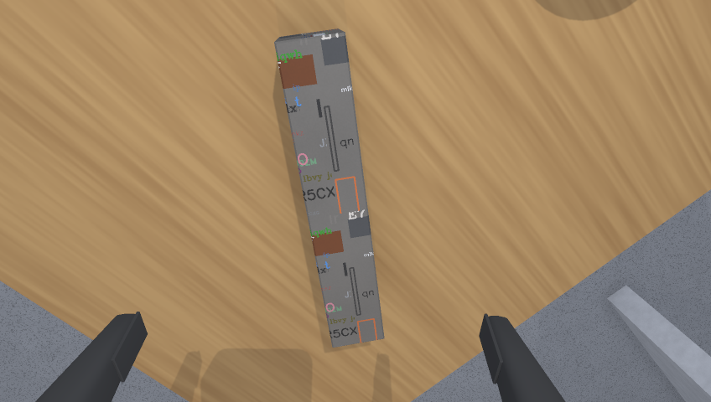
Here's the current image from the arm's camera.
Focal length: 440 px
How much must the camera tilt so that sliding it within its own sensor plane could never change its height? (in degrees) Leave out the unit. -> 24
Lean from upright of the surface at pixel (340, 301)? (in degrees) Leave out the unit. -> 90
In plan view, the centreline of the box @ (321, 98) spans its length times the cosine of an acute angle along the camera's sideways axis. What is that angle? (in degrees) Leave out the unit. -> 83
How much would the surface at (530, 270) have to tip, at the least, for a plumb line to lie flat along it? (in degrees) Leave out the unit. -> 90
